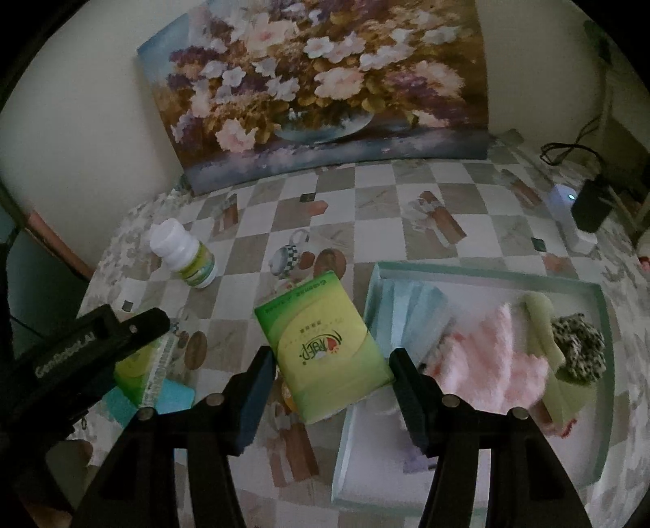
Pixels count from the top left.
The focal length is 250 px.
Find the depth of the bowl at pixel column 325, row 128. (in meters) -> Approximately 0.356 m.
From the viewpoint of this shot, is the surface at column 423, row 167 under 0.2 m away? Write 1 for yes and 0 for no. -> 0
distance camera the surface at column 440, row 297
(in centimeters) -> Approximately 22.1 cm.
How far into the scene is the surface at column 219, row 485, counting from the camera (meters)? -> Approximately 0.039 m.
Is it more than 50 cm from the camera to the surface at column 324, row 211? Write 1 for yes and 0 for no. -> 0
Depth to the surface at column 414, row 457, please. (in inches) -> Approximately 6.3 in.
